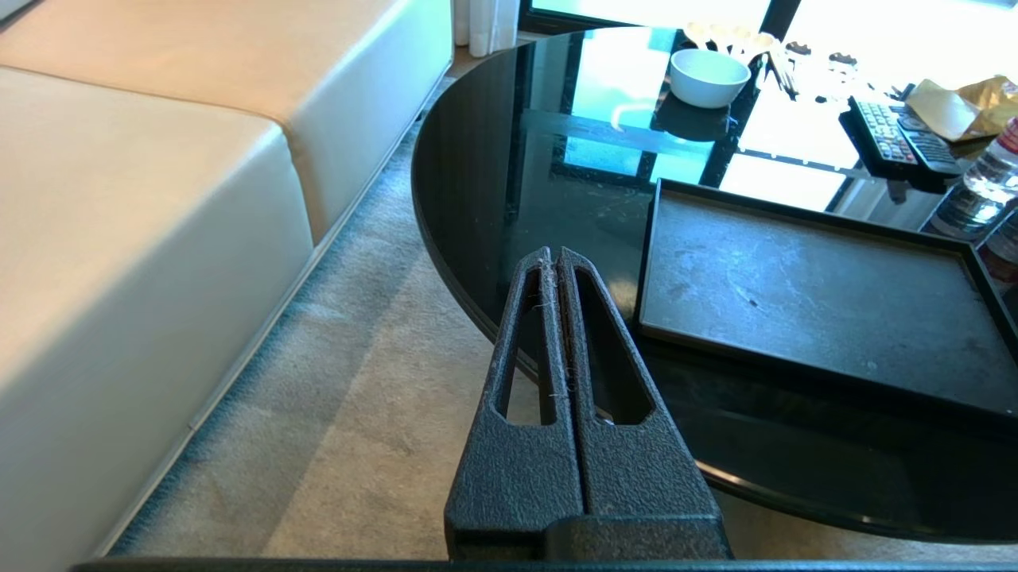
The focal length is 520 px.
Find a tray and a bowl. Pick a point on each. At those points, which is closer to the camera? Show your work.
Tray: at (839, 299), depth ≈ 52.8 cm
Bowl: at (709, 72), depth ≈ 85.0 cm
Comparison: 52.8 < 85.0
Closer to the camera: tray
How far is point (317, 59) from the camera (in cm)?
88.1
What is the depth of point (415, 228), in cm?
122.8
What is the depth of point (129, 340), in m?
0.558
